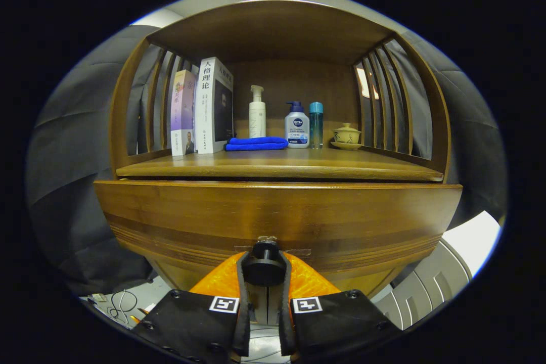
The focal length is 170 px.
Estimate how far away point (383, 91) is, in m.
0.264
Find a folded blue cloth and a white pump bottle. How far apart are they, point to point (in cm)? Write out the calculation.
Folded blue cloth: pixel (256, 143), depth ≈ 34.4 cm
White pump bottle: pixel (257, 114), depth ≈ 36.6 cm
Difference in the image plane ≈ 9.7 cm
Depth difference = 36.6 − 34.4 = 2.2 cm
Distance = √(difference in the image plane² + depth difference²) = √(9.7² + 2.2²) = 9.9 cm
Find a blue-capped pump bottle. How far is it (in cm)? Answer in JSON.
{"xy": [297, 126], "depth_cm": 36.7}
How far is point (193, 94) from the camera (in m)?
0.292
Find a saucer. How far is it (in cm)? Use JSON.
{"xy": [346, 145], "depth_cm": 38.6}
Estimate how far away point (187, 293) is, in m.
0.065
